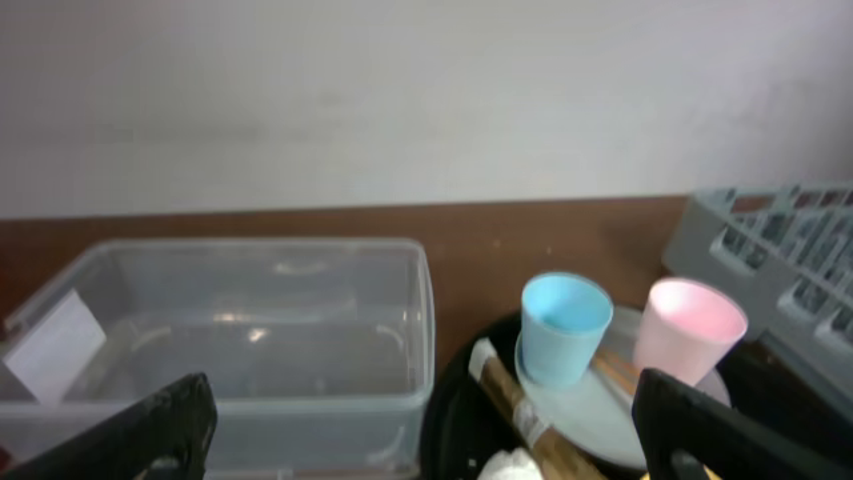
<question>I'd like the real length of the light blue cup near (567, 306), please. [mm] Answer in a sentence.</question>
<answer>At full length, the light blue cup near (567, 306) measures close to 107 mm.</answer>
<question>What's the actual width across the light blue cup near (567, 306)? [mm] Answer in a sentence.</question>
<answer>The width across the light blue cup near (567, 306) works out to 67 mm.</answer>
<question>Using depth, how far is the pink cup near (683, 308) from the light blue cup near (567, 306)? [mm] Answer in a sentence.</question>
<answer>The distance from the pink cup near (683, 308) to the light blue cup near (567, 306) is 108 mm.</answer>
